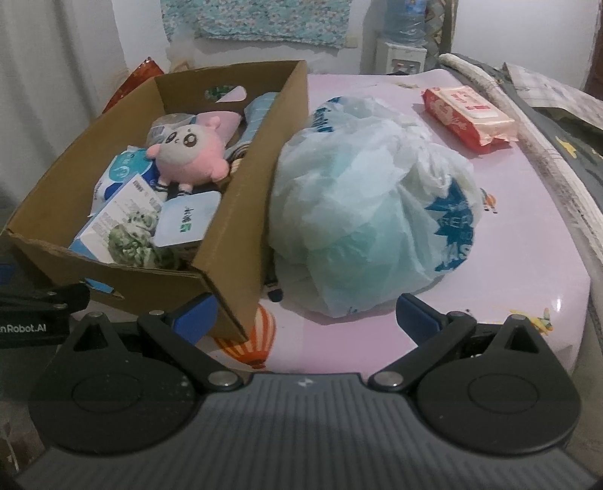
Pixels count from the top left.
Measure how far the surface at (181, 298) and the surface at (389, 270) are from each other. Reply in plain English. distance from the surface at (181, 298) to the surface at (389, 270) is roughly 0.153 metres
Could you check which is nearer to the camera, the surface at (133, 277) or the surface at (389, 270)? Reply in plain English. The nearer to the camera, of the surface at (133, 277) and the surface at (389, 270), is the surface at (133, 277).
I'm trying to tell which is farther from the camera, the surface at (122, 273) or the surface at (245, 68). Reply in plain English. Comparing the surface at (245, 68) and the surface at (122, 273), the more distant object is the surface at (245, 68).
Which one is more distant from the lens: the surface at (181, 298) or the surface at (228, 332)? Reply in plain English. Given the surface at (181, 298) and the surface at (228, 332), the farther one from the lens is the surface at (228, 332).
